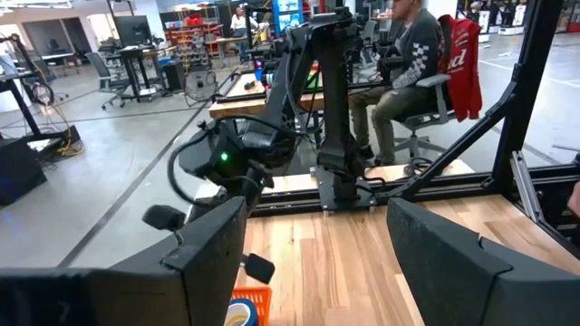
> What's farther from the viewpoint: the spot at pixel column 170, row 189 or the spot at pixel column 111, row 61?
the spot at pixel column 111, row 61
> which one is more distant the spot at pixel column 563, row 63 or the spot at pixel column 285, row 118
the spot at pixel column 563, row 63
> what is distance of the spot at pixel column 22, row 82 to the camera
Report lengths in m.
3.49 metres
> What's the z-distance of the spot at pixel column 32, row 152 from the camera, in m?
2.89 metres
